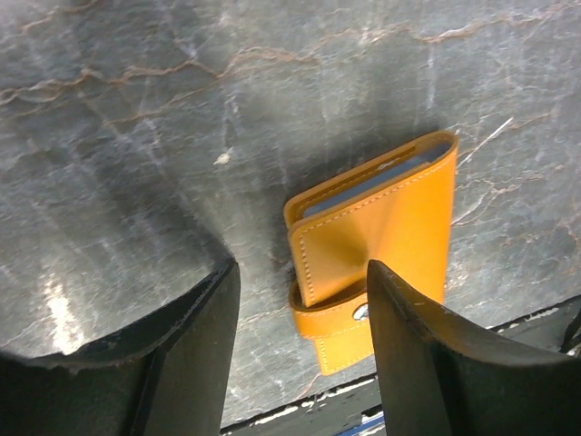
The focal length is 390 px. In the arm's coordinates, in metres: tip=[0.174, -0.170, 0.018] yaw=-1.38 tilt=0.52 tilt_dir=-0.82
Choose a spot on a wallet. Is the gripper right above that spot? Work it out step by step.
Wallet: pixel (371, 215)
Where the gripper would land: (301, 268)
Gap right in the picture ≈ 0.025 m
Gap up in the picture ≈ 0.020 m
Picture right, in the arm's axes = (cos(yaw), sin(yaw)) = (cos(-1.38), sin(-1.38)) = (0.190, -0.982)
Picture up, in the arm's axes = (-sin(yaw), cos(yaw)) = (0.982, 0.190)
Move = gap right × picture right + gap up × picture up = 0.025 × (0.190, -0.982) + 0.020 × (0.982, 0.190) = (0.024, -0.021) m
Target = tip + move = (0.174, -0.170) + (0.024, -0.021) = (0.198, -0.191) m
Distance to move = √(0.024² + (-0.021)²) = 0.032 m
Lined up (within 0.02 m)? 0.032 ≥ 0.02, so no
